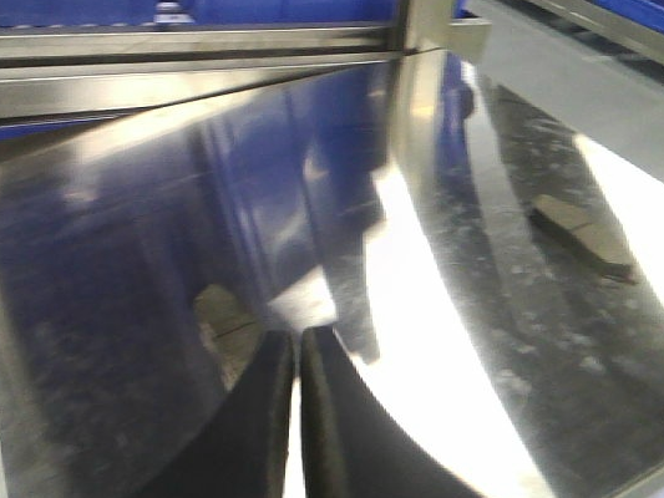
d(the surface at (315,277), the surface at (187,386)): 0.14 meters.
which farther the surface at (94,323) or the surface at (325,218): The surface at (325,218).
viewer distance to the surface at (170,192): 0.57 meters.
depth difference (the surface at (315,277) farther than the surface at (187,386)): 0.09 meters.
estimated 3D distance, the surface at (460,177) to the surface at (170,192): 0.28 meters.
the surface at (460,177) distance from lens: 0.62 meters.
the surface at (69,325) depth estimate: 0.44 meters.
